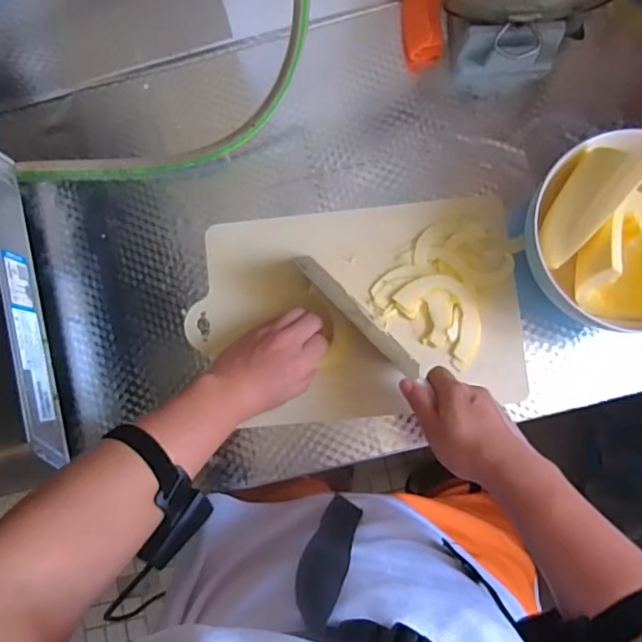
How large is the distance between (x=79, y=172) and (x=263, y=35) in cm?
27.5

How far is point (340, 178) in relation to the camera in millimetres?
825

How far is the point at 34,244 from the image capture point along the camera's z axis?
0.612 meters

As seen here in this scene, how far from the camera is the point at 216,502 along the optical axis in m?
0.546

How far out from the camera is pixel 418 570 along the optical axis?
39.6 cm

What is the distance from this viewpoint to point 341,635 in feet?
0.972

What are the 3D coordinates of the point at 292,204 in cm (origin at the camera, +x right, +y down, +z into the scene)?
(-4.7, -18.0, 83.0)

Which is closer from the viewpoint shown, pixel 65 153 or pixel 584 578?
pixel 584 578

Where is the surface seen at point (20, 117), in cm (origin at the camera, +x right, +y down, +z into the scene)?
(-36.8, -24.7, 63.1)

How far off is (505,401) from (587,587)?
0.246 meters

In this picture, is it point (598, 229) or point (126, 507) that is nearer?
point (126, 507)

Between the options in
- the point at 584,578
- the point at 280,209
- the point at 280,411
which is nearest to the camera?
the point at 584,578

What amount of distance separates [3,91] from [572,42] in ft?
2.413

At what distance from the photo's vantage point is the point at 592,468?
113.4cm

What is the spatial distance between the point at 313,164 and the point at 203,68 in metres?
0.225

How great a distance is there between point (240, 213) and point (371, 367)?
333 millimetres

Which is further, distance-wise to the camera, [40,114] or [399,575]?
[40,114]

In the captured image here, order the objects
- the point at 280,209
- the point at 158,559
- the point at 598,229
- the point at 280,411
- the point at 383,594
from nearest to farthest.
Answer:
1. the point at 383,594
2. the point at 158,559
3. the point at 598,229
4. the point at 280,411
5. the point at 280,209

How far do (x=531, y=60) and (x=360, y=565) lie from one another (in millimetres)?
564

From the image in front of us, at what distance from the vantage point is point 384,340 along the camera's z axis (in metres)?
0.593

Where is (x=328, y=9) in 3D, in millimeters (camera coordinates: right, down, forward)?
(6, -365, 627)

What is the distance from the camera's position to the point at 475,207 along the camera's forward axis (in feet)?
1.994

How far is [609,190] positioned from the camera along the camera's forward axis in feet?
1.683
